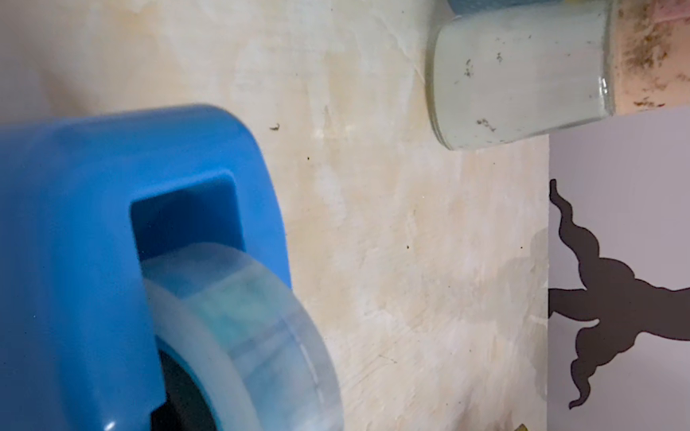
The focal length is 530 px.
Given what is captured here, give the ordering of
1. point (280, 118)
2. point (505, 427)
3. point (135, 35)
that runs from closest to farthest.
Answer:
1. point (135, 35)
2. point (280, 118)
3. point (505, 427)

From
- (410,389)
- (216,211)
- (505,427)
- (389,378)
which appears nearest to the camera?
(216,211)

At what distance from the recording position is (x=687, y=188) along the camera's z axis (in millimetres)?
631

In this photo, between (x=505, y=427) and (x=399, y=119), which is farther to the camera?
(x=505, y=427)

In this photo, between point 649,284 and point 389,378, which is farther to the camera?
point 649,284

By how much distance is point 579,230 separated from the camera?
0.676 m

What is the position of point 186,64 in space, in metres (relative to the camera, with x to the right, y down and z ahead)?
(-0.044, -0.038, 0.146)

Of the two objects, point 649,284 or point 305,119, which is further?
point 649,284

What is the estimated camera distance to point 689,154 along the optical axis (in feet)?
2.062

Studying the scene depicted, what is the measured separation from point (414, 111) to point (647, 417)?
54.7 centimetres

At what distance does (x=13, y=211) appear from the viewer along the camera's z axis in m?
0.061

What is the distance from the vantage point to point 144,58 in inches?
5.24

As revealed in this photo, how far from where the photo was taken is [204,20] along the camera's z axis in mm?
154

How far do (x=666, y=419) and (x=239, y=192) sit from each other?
2.323 feet

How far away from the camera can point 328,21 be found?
217mm

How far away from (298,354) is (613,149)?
25.39 inches

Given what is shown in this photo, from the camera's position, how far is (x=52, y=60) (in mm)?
109

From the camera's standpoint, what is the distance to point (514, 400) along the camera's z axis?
0.495 m

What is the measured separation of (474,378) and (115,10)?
0.336m

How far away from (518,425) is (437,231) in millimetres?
269

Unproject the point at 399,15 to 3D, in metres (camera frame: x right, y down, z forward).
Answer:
(0.022, -0.086, 0.277)

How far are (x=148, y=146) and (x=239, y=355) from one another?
0.031 meters

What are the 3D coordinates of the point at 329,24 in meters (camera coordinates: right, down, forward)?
(-0.008, -0.067, 0.217)
